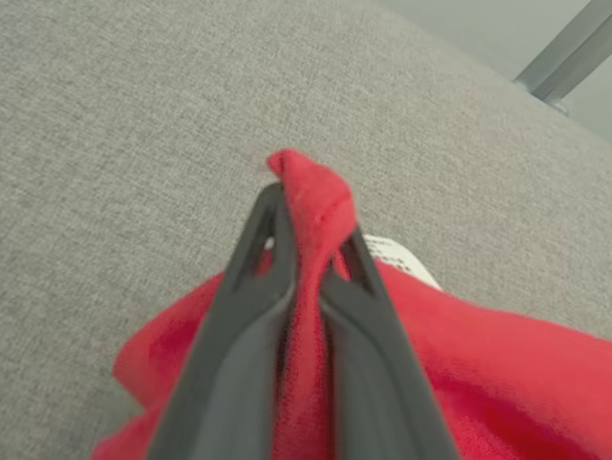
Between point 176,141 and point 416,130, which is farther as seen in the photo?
point 416,130

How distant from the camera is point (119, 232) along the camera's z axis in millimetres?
164

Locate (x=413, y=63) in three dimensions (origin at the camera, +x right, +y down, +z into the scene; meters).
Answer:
(0.056, -0.086, 0.304)

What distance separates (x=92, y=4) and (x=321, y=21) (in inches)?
4.51

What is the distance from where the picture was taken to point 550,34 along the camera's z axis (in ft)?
2.066

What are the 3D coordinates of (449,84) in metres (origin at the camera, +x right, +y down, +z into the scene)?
(0.075, -0.076, 0.307)

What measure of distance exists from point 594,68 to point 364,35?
462mm

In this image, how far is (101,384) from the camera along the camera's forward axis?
0.142 metres

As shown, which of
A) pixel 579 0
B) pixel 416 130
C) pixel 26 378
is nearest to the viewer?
pixel 26 378

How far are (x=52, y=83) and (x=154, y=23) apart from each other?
56 millimetres

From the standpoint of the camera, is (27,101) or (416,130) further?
(416,130)

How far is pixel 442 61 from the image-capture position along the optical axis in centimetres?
32.7

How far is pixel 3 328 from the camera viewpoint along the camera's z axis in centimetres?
13.7

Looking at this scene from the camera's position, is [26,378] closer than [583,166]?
Yes

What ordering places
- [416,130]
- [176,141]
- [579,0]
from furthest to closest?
[579,0] > [416,130] > [176,141]

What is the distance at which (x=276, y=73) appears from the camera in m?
0.239

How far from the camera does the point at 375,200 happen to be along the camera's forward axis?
0.221 metres

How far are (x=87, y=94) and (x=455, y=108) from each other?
0.182 metres

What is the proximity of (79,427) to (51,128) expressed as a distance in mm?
86

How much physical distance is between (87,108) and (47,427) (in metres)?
0.096

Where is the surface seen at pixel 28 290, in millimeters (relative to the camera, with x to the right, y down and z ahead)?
(-68, 15, 144)

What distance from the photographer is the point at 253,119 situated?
21.6 centimetres

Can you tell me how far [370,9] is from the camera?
31.9cm
